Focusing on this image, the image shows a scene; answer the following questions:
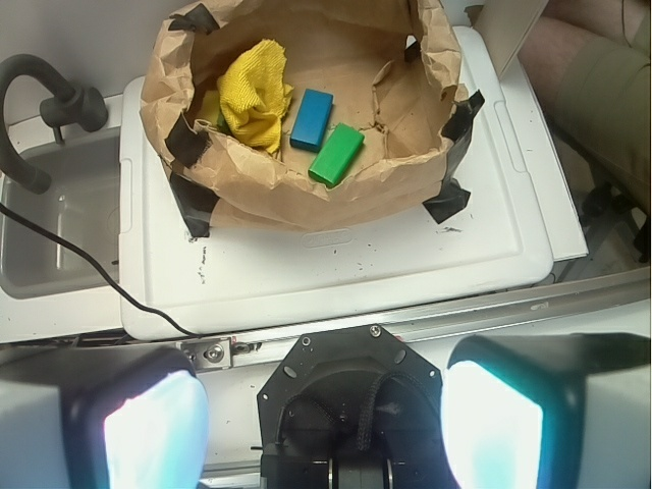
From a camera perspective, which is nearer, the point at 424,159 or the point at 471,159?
the point at 424,159

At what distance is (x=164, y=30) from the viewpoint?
9.59 inches

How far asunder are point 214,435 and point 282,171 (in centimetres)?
25.2

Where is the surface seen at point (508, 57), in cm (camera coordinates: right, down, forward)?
(19.3, -18.7, 30.9)

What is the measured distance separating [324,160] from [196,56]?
0.156 meters

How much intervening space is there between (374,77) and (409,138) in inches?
3.06

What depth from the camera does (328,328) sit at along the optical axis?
292 mm

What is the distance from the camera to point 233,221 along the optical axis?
268mm

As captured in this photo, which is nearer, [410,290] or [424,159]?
[424,159]

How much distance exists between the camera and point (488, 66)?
0.336 meters

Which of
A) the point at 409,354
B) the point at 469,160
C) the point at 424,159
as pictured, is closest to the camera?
the point at 424,159

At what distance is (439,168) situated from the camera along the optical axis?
8.42 inches

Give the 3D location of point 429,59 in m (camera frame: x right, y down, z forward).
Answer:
(0.088, -0.141, 0.241)

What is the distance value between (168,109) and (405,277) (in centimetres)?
22.9

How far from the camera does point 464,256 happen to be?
0.300m

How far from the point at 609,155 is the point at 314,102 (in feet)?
1.472

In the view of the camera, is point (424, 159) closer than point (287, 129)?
Yes

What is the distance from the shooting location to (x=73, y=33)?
308 mm

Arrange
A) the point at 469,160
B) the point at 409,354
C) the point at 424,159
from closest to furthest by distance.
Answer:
the point at 424,159 → the point at 409,354 → the point at 469,160

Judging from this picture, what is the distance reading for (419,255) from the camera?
0.303 meters

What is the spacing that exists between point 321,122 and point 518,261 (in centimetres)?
22.2

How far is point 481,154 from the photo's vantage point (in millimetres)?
320

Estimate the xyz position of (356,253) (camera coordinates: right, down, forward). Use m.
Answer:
(0.042, 0.003, 0.308)
